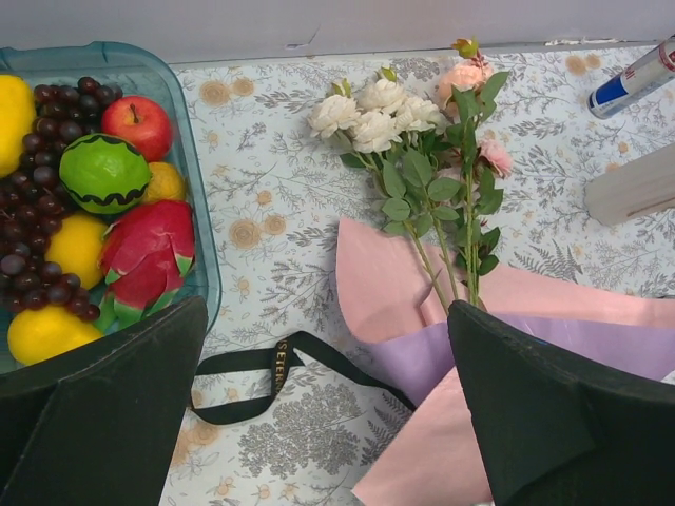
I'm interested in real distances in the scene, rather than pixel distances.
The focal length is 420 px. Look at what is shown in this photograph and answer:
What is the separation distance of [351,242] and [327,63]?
27.4cm

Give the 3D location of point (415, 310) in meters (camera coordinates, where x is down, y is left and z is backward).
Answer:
(0.072, -0.116, -0.560)

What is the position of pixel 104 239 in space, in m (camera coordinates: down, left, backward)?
(-0.018, 0.235, -0.431)

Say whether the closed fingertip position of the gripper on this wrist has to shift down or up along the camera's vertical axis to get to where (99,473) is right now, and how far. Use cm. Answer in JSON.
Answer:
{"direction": "down", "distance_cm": 2.5}

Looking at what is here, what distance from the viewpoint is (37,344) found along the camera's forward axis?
1.302 ft

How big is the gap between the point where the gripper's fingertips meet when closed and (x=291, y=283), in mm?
387

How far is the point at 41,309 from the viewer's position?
403 millimetres

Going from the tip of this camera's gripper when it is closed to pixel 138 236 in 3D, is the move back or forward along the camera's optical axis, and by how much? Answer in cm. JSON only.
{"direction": "forward", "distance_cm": 26.3}

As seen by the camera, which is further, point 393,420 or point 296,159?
point 296,159

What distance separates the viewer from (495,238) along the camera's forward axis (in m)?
0.575

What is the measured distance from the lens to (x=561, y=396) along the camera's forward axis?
0.077 meters

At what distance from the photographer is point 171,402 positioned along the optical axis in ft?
0.387

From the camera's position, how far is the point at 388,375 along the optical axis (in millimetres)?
527

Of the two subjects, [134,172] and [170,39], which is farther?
[170,39]

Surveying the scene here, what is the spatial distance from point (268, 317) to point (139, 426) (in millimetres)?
422

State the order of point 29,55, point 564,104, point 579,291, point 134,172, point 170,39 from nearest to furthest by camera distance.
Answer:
point 134,172, point 29,55, point 170,39, point 579,291, point 564,104

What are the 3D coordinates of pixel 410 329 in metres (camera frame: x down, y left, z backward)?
(0.097, -0.109, -0.552)

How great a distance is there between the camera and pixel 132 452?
0.095m

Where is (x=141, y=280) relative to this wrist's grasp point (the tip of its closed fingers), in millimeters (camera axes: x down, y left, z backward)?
(7, 190, -271)

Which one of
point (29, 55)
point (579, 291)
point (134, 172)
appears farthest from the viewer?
point (579, 291)

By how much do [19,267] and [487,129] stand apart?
25.03 inches

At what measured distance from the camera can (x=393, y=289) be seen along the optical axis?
0.559m

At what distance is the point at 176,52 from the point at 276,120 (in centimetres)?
16.0

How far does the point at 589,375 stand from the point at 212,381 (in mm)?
470

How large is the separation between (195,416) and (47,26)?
19.02 inches

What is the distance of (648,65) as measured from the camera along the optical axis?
592mm

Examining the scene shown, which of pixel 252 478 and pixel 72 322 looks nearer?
pixel 72 322
